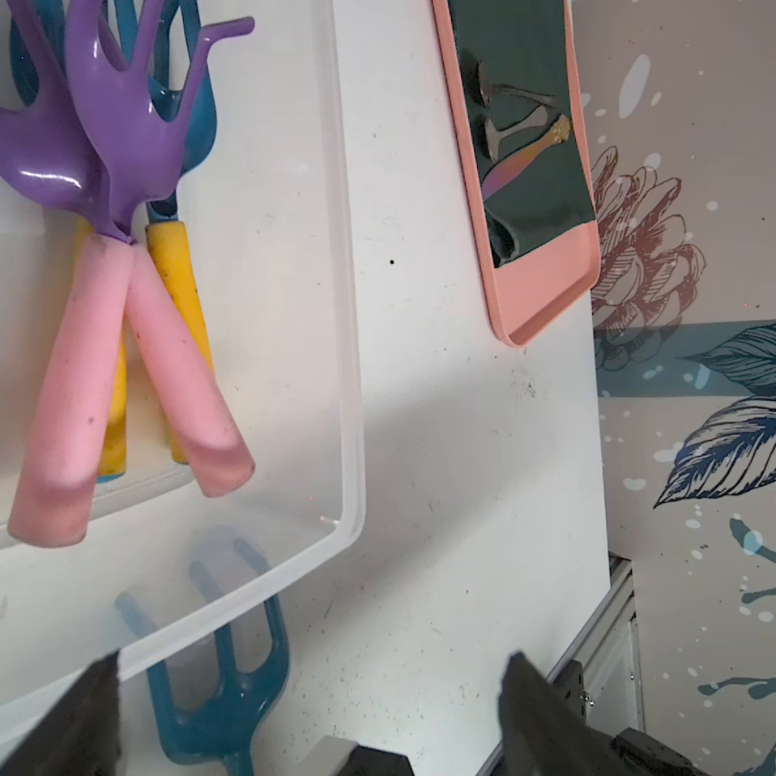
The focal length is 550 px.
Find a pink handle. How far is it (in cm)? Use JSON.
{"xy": [53, 505], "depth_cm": 18.4}
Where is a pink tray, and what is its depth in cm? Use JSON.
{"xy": [533, 288], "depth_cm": 54.5}
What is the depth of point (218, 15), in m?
0.286
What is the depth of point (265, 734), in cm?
30.3
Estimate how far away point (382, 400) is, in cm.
38.0
